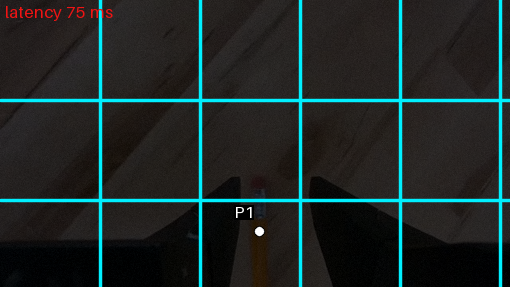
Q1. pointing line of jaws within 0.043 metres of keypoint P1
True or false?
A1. true

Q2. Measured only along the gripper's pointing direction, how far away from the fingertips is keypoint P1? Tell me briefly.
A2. Measured along the approach axis, the fingertips are short of keypoint P1 by 0.009 metres.

